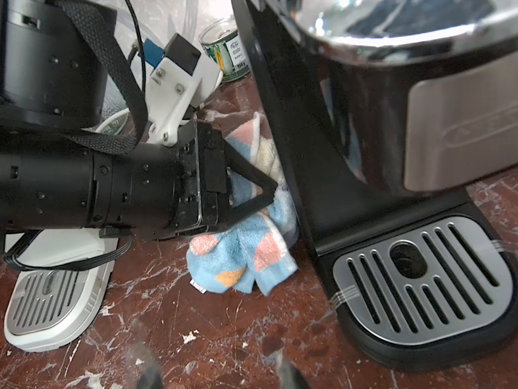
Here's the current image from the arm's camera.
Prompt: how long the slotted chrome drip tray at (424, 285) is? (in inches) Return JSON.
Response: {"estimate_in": 4.0}

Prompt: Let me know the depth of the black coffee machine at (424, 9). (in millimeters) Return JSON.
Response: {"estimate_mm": 68}

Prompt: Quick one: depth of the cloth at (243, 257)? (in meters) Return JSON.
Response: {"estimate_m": 0.256}

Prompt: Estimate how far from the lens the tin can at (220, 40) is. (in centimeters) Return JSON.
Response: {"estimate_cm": 48.0}

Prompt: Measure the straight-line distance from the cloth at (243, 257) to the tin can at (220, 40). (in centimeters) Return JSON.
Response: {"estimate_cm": 33.5}

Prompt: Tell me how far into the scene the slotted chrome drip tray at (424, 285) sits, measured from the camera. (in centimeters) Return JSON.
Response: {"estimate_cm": 22.4}

